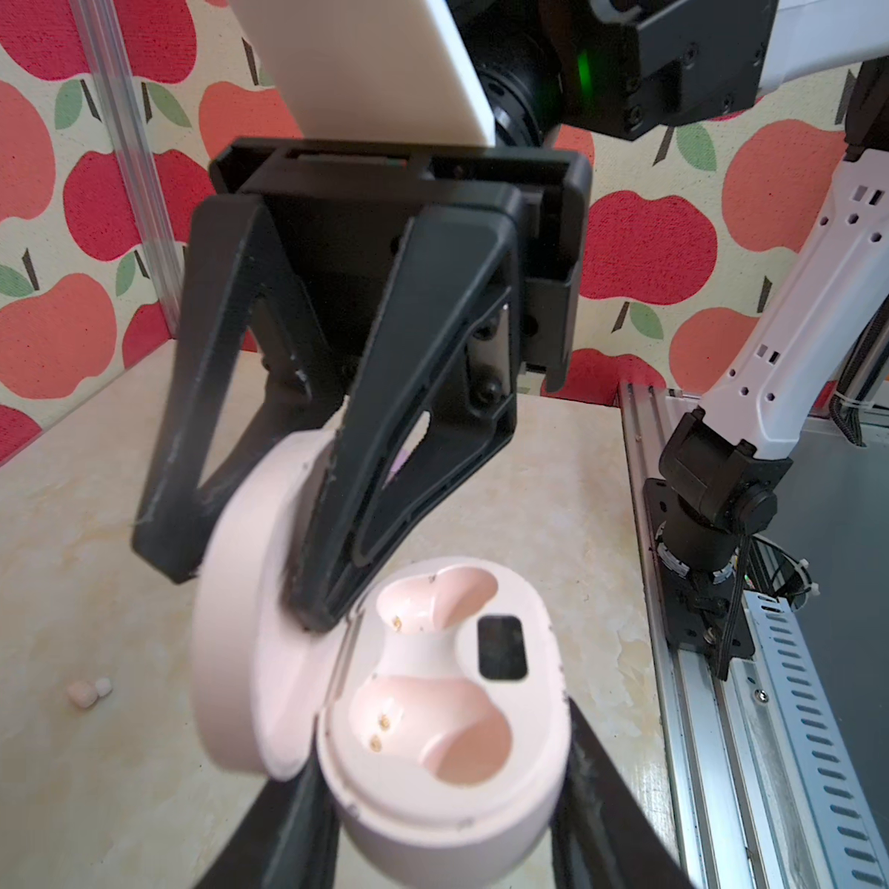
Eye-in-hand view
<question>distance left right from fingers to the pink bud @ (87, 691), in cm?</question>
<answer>26.4 centimetres to the left</answer>
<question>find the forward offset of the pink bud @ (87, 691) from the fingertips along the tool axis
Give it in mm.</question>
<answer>188 millimetres</answer>
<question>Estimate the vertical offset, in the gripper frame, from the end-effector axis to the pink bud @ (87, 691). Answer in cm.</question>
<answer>23.9 centimetres down</answer>
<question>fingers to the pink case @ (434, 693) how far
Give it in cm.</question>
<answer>2.0 centimetres</answer>
